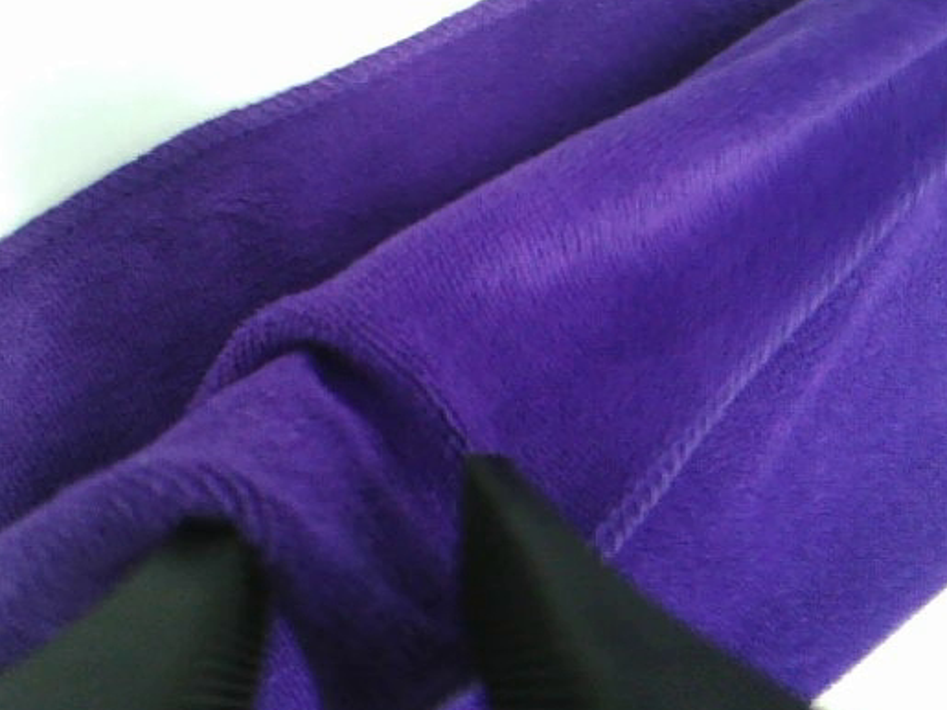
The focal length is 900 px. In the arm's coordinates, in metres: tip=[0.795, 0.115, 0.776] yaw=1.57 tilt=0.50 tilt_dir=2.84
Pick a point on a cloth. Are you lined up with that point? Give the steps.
Cloth: pixel (552, 252)
Going straight down, the gripper lands at: (363, 523)
Gap right in the image ≈ 0.031 m
Gap up in the image ≈ 0.039 m
Image right, in the arm's axes = (cos(yaw), sin(yaw)) = (cos(1.57), sin(1.57)) = (0.001, 1.000)
Image up, in the arm's axes = (-sin(yaw), cos(yaw)) = (-1.000, 0.001)
Move = gap right × image right + gap up × image up = 0.031 × (0.001, 1.000) + 0.039 × (-1.000, 0.001) = (-0.039, 0.031) m
New position = tip + move = (0.795, 0.115) + (-0.039, 0.031) = (0.756, 0.146) m
Length of the move = √((-0.039)² + 0.031²) = 0.050 m
Lined up (within 0.02 m)? 0.050 ≥ 0.02, so no
